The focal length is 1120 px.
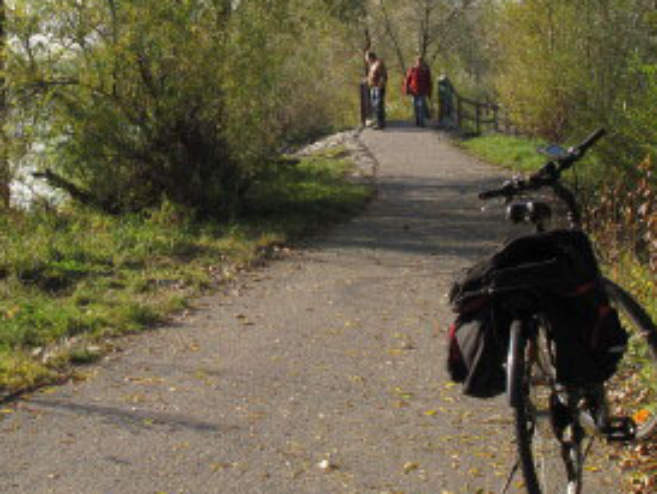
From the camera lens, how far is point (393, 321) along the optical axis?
889cm

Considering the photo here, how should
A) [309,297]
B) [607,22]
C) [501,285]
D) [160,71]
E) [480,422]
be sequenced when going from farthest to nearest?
[607,22] > [160,71] > [309,297] > [480,422] > [501,285]

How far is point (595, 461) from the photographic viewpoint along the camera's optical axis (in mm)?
5732

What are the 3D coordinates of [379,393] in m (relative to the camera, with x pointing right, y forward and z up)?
(0.29, 6.86, -0.87)

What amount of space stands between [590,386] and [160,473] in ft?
6.70

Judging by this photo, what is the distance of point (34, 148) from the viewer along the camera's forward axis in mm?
13057

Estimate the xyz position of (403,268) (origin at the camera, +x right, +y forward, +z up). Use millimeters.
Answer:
(725, 11242, -204)

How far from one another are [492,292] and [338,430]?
1.86 meters

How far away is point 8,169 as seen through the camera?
12.8m

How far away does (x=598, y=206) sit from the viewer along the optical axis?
36.1ft

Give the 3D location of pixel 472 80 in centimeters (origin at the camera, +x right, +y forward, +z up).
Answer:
(594, 4677, 691)

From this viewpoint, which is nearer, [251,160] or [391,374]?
[391,374]

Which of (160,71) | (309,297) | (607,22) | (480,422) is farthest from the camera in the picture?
(607,22)

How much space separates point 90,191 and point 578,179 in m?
5.95

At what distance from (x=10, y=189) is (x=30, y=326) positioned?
206 inches

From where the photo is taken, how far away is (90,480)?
17.4ft

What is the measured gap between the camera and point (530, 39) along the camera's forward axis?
2409cm

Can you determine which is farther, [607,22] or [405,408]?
[607,22]

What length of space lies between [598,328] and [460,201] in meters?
12.1

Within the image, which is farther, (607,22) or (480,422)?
(607,22)

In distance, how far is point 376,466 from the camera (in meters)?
5.59

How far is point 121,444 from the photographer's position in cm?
585

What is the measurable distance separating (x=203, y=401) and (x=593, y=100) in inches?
519
